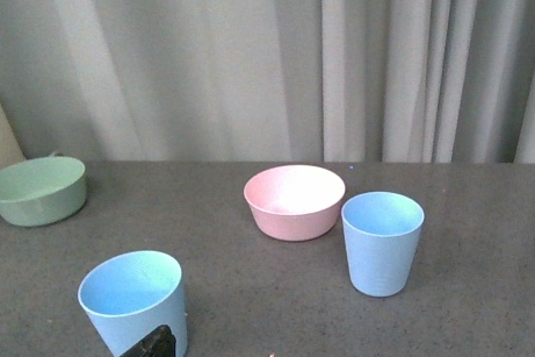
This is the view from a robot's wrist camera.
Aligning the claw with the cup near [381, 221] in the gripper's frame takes 0.05 m right and 0.16 m down.
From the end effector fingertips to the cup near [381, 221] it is 0.38 m.
